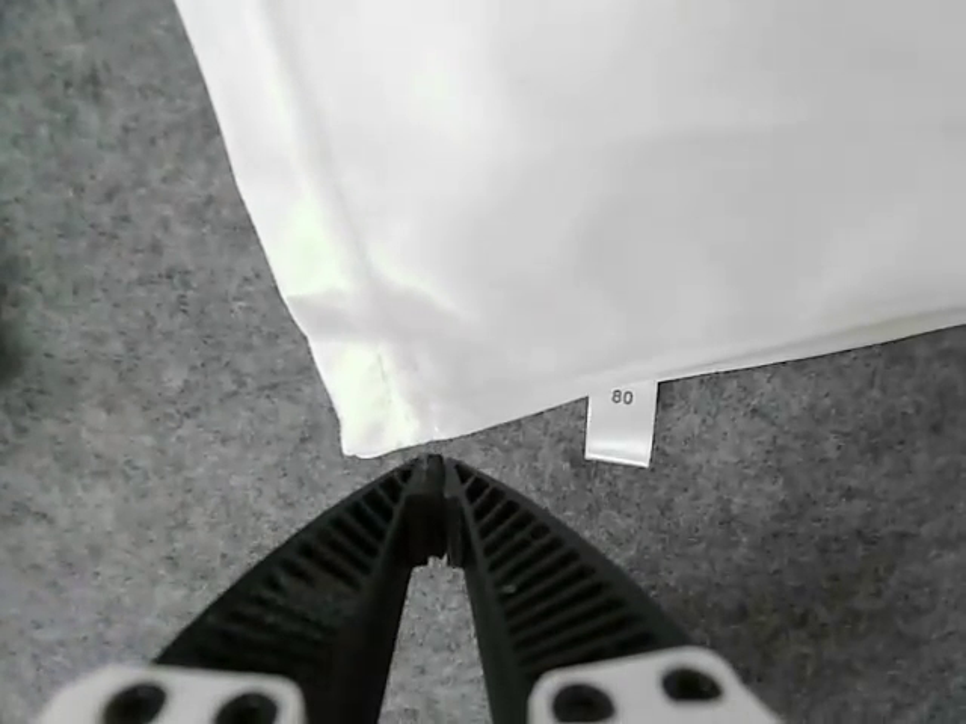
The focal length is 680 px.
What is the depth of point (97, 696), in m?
0.07
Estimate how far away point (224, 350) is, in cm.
15.5
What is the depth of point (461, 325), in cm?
15.1
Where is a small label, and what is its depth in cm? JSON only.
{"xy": [624, 421], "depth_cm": 15.7}
